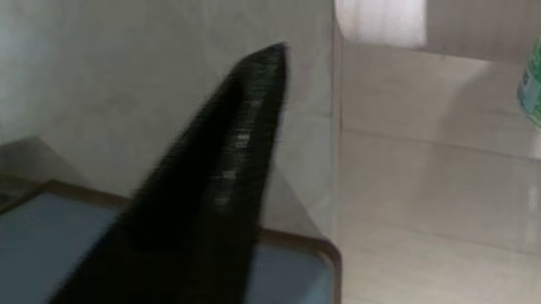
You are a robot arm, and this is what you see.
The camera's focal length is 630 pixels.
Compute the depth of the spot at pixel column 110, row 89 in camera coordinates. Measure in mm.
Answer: 1574 mm
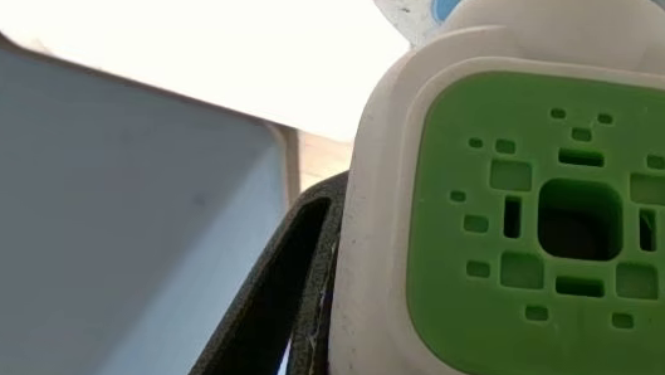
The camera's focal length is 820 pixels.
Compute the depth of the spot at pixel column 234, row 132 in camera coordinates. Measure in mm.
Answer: 1319 mm
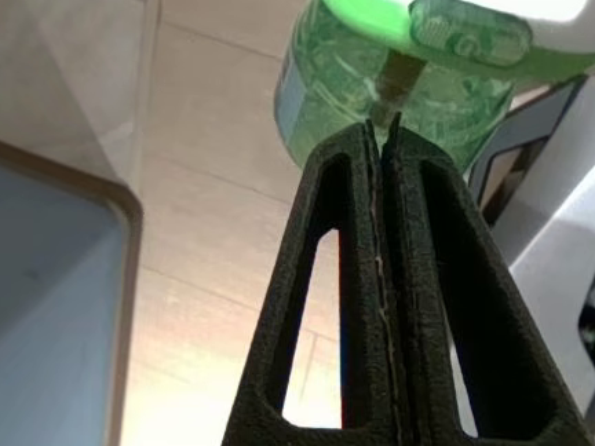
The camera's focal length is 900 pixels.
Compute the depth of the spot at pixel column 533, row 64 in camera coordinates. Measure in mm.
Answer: 131 mm
